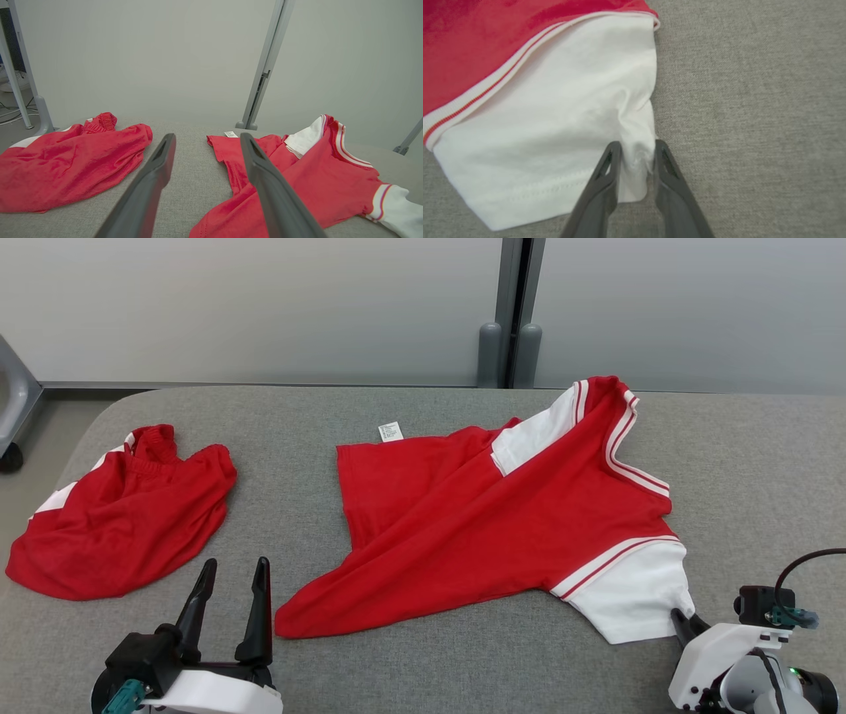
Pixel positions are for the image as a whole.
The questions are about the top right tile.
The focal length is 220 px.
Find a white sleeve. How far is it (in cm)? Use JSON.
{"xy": [549, 127], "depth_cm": 10.0}
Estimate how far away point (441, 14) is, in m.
0.16
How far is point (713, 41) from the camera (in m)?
0.12
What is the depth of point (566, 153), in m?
0.10
